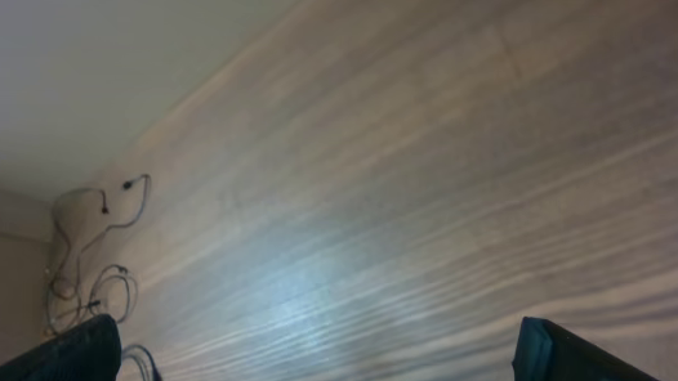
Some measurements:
est. distance the surface at (39, 286) to the surface at (35, 283) (mm):
11
distance camera to the surface at (468, 256) (mm):
435
lens-to-surface at (35, 283) distance (mm):
963
the surface at (344, 135) z-depth (mm):
584
the surface at (321, 71) camera distance (mm):
653
